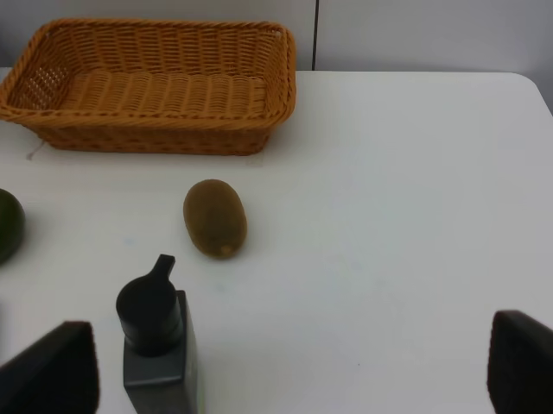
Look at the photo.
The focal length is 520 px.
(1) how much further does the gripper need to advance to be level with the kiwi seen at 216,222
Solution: 307 mm.
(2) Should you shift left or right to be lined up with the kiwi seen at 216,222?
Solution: Left.
